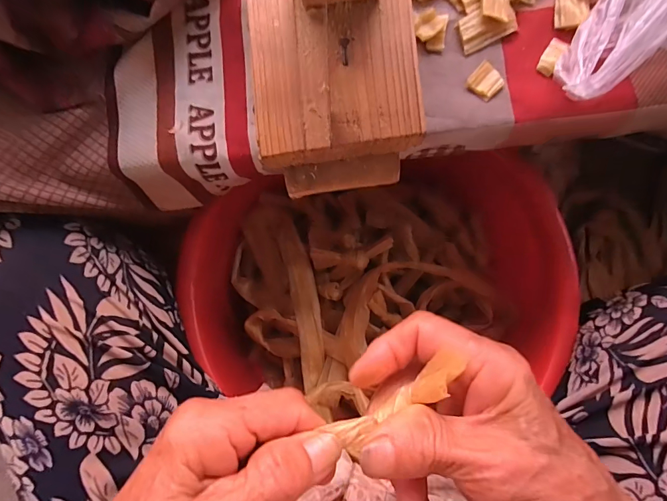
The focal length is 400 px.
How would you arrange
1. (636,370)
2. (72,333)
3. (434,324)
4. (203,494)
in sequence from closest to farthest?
(203,494) → (434,324) → (72,333) → (636,370)

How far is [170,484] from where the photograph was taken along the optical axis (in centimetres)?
14.2

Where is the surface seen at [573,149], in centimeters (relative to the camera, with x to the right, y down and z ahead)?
(34.6, -14.6, 57.1)

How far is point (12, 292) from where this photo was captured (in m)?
0.23

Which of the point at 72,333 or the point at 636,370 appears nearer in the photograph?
the point at 72,333

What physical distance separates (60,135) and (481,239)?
0.36 metres

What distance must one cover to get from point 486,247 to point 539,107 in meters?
0.18

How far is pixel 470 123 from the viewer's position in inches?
9.70

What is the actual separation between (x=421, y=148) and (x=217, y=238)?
0.19 metres

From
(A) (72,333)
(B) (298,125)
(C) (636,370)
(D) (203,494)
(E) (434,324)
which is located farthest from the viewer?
(C) (636,370)

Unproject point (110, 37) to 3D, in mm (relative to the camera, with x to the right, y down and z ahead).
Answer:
(-133, -127, 242)

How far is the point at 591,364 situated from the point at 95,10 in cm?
39.4

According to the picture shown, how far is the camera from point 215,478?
0.492ft

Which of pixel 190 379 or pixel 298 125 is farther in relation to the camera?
pixel 190 379

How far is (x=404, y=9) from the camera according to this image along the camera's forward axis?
0.701 feet

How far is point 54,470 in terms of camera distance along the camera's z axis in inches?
8.89

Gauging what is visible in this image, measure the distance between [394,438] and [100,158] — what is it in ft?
0.75

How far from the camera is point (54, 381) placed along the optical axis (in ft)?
0.74

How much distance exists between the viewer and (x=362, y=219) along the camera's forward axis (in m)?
0.40

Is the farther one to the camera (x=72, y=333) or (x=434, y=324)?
(x=72, y=333)

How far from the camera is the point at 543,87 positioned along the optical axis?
9.80 inches

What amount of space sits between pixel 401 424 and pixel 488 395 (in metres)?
0.04

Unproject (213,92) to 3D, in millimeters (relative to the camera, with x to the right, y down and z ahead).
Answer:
(-75, -99, 253)
